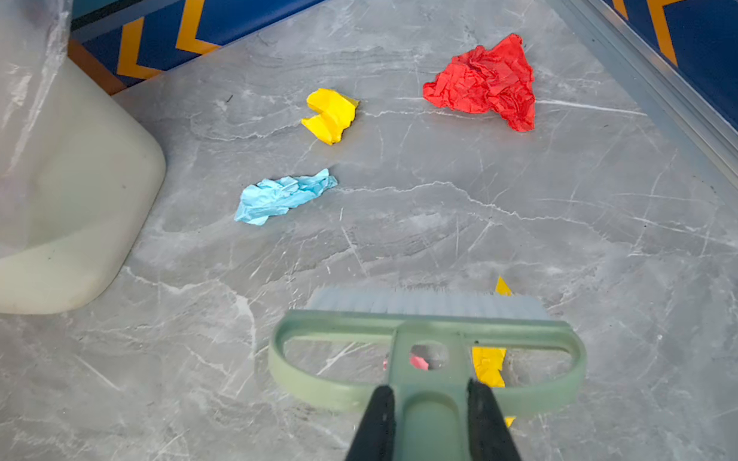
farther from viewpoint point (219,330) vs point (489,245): point (219,330)
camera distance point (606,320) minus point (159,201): -18.4 centimetres
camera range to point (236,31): 55.6 centimetres
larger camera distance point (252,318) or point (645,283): point (252,318)
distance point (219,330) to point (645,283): 32.7 centimetres
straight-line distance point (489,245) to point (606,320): 9.5 centimetres
